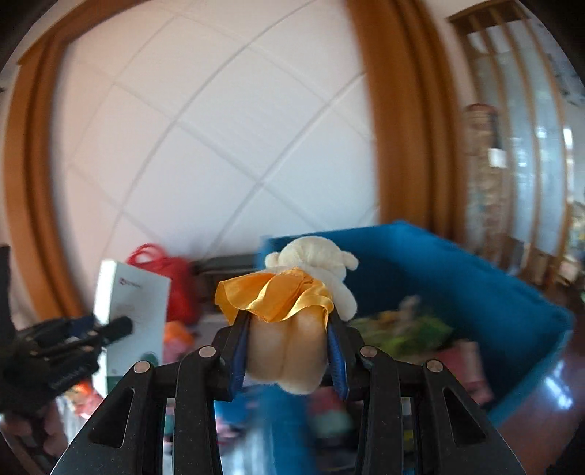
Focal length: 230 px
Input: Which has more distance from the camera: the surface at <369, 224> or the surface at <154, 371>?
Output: the surface at <369, 224>
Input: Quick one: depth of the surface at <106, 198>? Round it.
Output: roughly 69 cm
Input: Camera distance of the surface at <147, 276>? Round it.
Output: roughly 19 cm
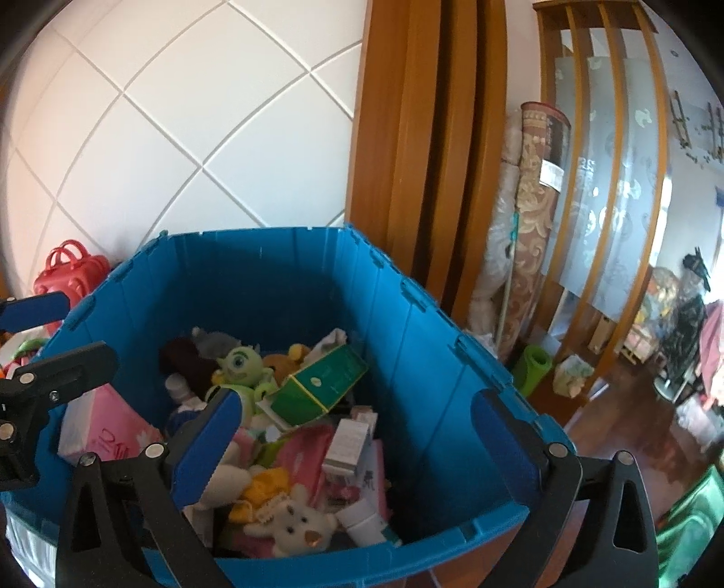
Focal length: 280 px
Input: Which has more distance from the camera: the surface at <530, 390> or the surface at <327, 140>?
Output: the surface at <530, 390>
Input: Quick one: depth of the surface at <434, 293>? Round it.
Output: roughly 90 cm
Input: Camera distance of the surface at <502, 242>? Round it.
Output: roughly 86 cm
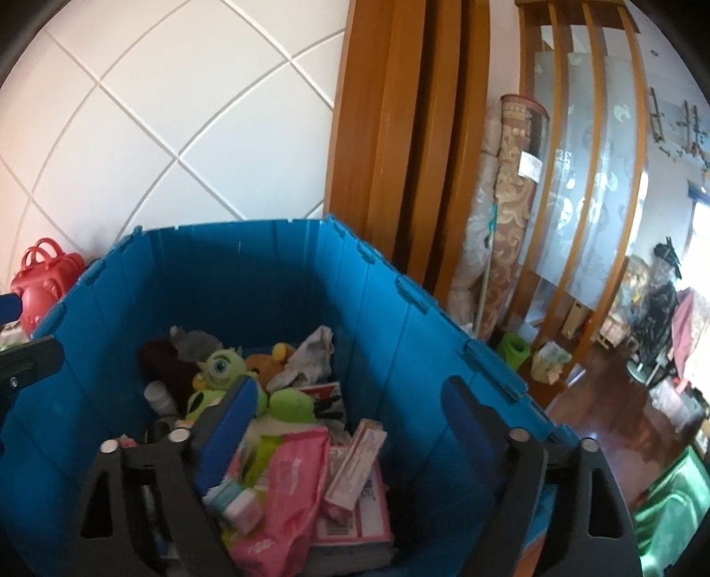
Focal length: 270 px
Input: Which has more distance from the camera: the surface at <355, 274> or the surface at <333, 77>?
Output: the surface at <333, 77>
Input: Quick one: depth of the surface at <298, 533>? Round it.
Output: roughly 16 cm
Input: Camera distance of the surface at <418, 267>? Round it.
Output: roughly 86 cm
